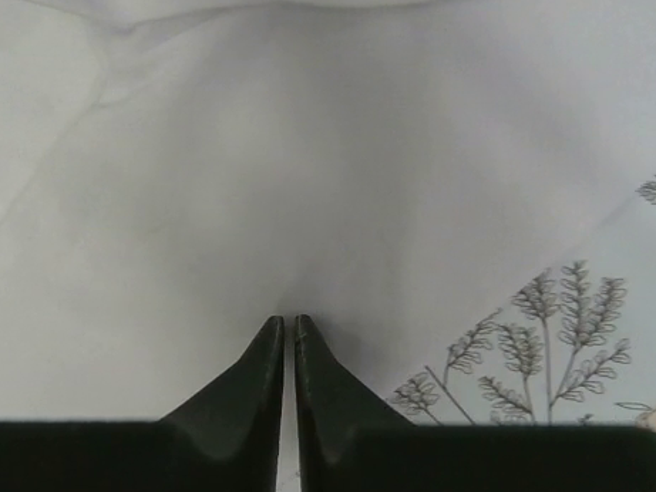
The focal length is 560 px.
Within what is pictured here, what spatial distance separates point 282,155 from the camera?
13.8cm

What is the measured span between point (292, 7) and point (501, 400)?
0.381 feet

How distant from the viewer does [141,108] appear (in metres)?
0.136

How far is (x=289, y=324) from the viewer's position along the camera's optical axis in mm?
150

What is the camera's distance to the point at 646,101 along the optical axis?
0.433 feet

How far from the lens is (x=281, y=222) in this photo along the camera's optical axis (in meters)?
0.143

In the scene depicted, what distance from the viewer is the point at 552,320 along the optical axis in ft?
0.490

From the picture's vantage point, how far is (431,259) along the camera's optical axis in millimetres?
145

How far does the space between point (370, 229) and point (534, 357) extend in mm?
57

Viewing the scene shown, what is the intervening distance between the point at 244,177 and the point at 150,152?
25 millimetres

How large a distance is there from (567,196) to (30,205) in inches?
5.41

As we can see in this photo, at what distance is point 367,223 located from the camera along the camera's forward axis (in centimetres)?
14.3

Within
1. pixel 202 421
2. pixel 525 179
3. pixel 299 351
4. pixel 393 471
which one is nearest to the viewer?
pixel 393 471

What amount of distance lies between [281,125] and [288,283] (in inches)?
1.61

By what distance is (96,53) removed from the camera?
0.433 ft

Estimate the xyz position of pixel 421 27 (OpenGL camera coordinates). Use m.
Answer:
(0.021, 0.050, -0.129)

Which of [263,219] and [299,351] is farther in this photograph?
[263,219]

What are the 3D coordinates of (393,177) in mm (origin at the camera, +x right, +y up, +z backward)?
(16, 17, -139)

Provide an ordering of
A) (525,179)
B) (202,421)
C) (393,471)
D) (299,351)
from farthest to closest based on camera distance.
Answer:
(525,179) > (299,351) > (202,421) > (393,471)

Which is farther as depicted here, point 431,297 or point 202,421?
point 431,297

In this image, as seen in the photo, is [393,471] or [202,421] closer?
[393,471]

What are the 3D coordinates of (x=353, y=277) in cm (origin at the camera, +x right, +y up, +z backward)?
(0.7, -0.8, -14.7)

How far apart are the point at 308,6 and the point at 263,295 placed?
0.236 feet
